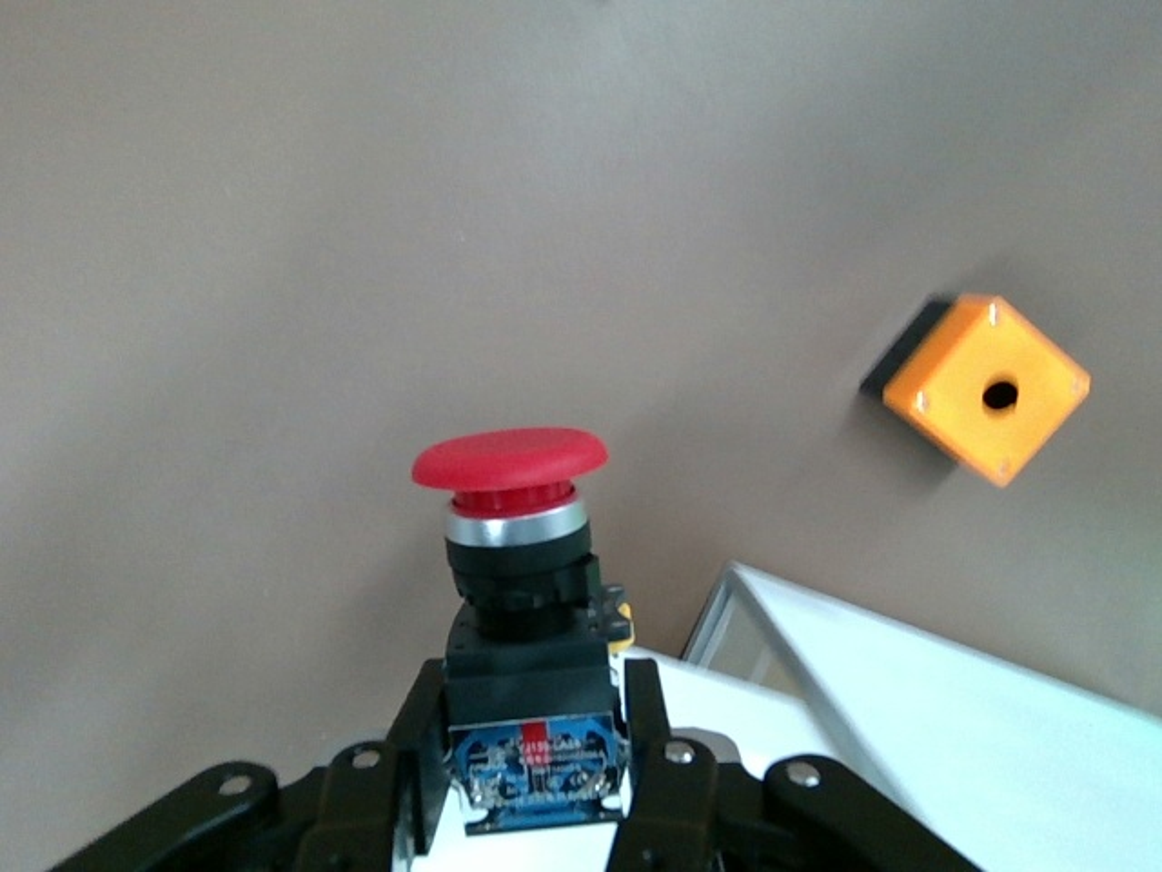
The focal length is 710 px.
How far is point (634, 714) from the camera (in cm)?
13.2
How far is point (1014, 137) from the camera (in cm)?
40.8
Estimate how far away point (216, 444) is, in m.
0.42
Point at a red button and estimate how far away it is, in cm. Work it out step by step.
Position in the image: (505, 473)
Endpoints: (419, 483), (603, 462)
Span in pixels = √((603 − 419)² + (483 − 462)²) = 185 px
Actual span ≈ 4.0 cm
Distance = focal length × actual span / span in pixels = 710 × 4.0 / 185 = 15.4 cm
